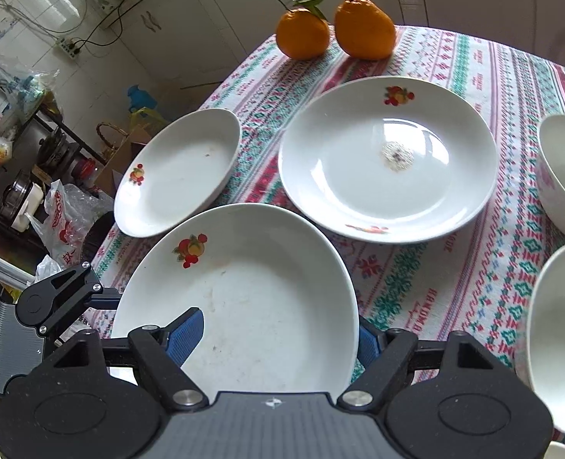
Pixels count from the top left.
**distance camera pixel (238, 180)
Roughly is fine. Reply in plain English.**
About 291 mm.

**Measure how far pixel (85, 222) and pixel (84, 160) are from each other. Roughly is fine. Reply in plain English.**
Close to 504 mm.

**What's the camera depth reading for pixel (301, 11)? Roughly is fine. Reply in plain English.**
310 mm.

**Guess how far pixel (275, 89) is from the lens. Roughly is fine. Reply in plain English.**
355 mm from the camera.

